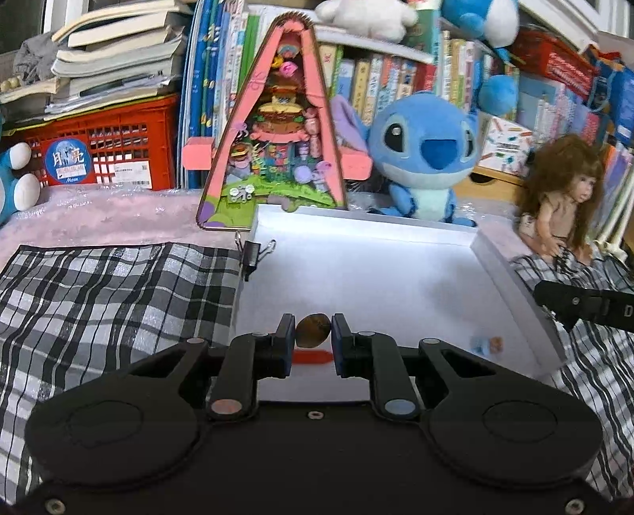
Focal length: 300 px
Estimate the camera's range to the brown oval pebble at column 313, row 330. Give it in cm. Answer in JSON.
Answer: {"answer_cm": 15.6}
Estimate the camera's range to the spot at pixel column 323, row 269. Give it in cm. Answer in JSON.
Answer: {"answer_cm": 29.6}
Estimate the camera's range to the spot at pixel column 335, row 454. Give it in cm. Answer in JSON.
Answer: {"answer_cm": 4.6}
